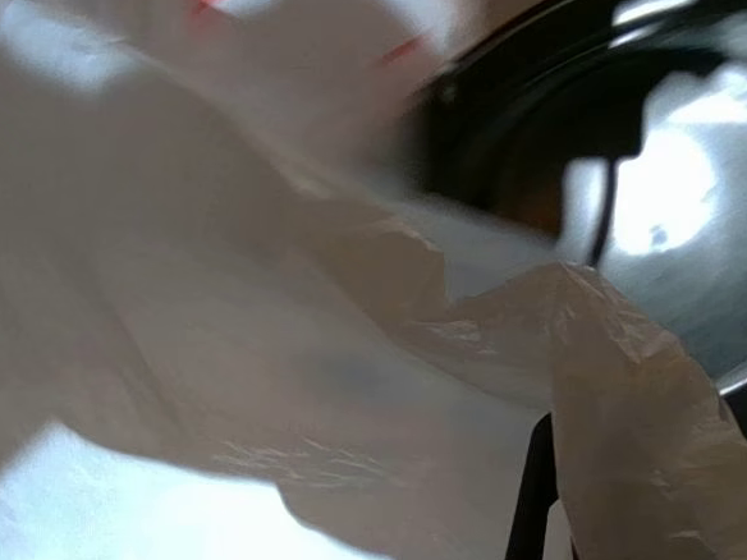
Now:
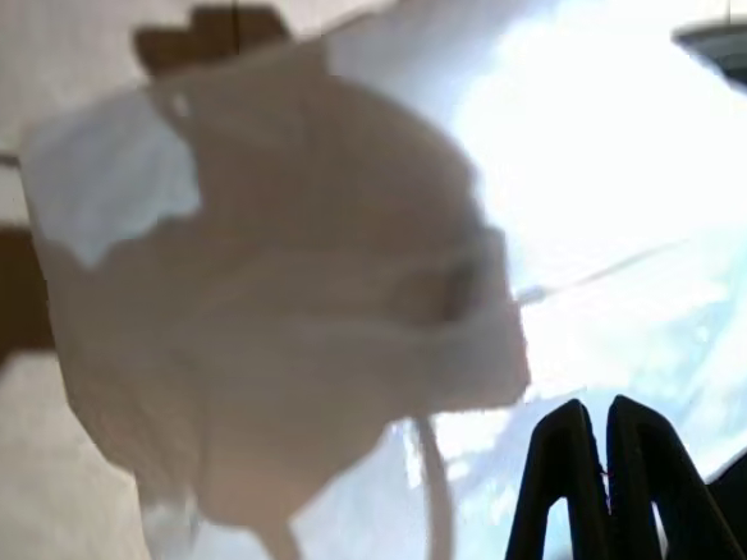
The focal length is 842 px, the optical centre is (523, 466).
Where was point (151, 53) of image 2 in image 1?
out of view
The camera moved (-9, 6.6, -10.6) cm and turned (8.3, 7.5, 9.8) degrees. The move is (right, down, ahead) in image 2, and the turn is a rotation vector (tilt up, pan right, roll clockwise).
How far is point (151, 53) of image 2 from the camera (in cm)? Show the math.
In image 1: out of view, so can't triangulate
Estimated depth ≈ 48.6 cm
